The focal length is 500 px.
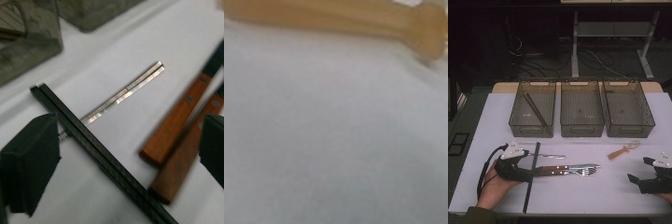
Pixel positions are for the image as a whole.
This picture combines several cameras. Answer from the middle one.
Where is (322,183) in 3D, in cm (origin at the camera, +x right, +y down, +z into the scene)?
(-0.4, 2.0, 14.3)

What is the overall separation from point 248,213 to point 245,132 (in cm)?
2.6

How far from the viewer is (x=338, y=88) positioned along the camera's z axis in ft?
0.535

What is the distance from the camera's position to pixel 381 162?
0.150 m

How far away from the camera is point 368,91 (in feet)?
0.540

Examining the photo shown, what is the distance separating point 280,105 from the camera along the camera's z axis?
0.512 ft

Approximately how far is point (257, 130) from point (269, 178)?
16mm

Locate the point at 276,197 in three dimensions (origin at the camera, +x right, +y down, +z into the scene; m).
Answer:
(-0.017, 0.023, 0.138)

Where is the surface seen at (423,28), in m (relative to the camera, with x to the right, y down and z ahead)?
(0.028, -0.028, 0.175)

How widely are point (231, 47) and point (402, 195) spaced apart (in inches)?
2.84

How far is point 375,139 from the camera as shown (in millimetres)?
154

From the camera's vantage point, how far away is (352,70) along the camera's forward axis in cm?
16.8

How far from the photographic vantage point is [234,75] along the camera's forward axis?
0.525 ft

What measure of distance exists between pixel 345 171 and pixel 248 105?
0.117ft

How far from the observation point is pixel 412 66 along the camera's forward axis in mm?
174

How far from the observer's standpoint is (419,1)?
19.3 centimetres
